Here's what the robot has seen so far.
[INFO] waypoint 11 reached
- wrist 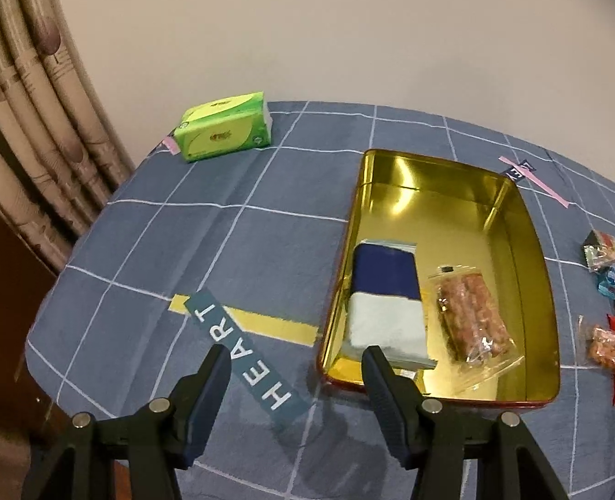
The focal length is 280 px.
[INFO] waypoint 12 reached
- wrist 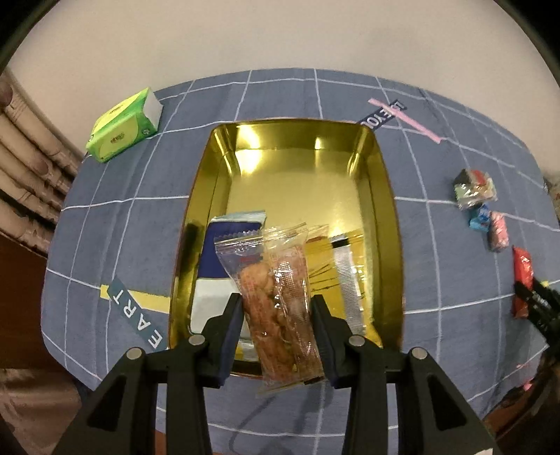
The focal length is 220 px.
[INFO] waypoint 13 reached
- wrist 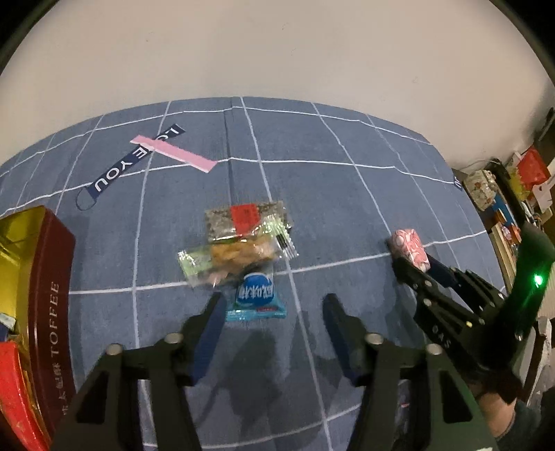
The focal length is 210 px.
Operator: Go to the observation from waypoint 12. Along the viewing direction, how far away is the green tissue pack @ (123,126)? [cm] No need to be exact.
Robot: approx. 24 centimeters
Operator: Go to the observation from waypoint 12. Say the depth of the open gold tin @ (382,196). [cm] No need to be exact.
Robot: approx. 18 centimeters
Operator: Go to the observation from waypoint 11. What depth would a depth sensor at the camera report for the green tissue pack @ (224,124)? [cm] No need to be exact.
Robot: approx. 35 centimeters
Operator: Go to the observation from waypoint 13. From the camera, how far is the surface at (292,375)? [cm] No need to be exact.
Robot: approx. 13 centimeters
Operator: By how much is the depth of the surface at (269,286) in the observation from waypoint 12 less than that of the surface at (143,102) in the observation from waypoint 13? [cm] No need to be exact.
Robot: 13 centimeters
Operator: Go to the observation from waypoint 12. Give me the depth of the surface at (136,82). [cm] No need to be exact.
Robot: approx. 32 centimeters
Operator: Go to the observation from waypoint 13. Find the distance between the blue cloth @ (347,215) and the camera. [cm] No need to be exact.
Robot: approx. 21 centimeters
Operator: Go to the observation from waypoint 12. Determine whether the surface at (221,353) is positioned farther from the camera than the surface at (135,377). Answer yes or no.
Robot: yes
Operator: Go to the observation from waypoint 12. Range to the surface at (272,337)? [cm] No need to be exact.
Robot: approx. 11 centimeters
